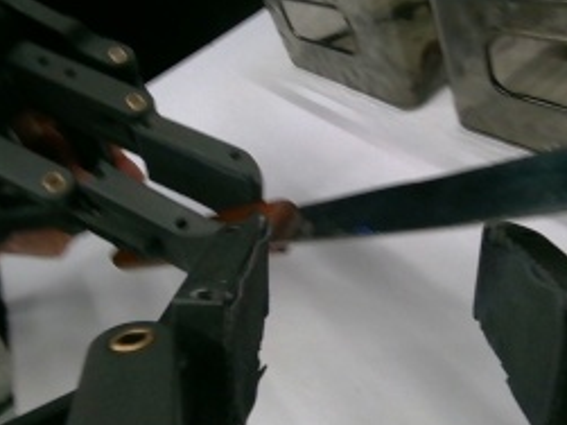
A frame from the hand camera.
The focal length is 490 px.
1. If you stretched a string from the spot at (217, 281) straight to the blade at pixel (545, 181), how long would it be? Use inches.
2.0 inches
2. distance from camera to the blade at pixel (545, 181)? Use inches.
2.8 inches
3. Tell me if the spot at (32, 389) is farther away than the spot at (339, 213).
yes
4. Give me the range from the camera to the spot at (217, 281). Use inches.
2.9 inches
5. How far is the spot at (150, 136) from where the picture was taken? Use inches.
5.6 inches
